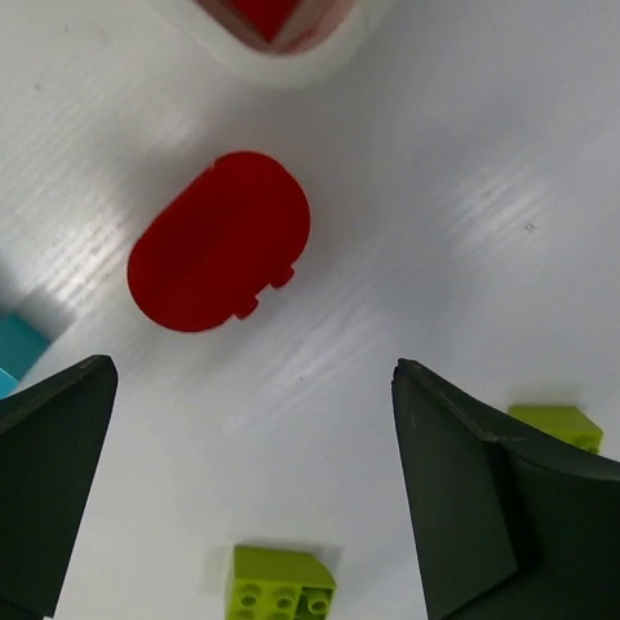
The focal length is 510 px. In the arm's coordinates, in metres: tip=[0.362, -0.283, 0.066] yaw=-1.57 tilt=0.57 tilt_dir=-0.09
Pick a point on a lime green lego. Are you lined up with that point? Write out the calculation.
Lime green lego: at (275, 584)
Where the gripper would land: (243, 316)
Offset right in the image ≈ 0.014 m
Offset up in the image ≈ -0.122 m
Image right, in the arm's axes = (cos(yaw), sin(yaw)) = (cos(-1.57), sin(-1.57)) = (0.001, -1.000)
Image up, in the arm's axes = (-sin(yaw), cos(yaw)) = (1.000, 0.001)
Move = offset right * image right + offset up * image up = 0.014 * (0.001, -1.000) + (-0.122) * (1.000, 0.001) = (-0.122, -0.014) m
Target = tip + move = (0.362, -0.283) + (-0.122, -0.014) = (0.240, -0.297) m
Length of the move = sqrt((-0.122)^2 + (-0.014)^2) = 0.123 m
Lined up (within 0.02 m)? 0.123 >= 0.02, so no
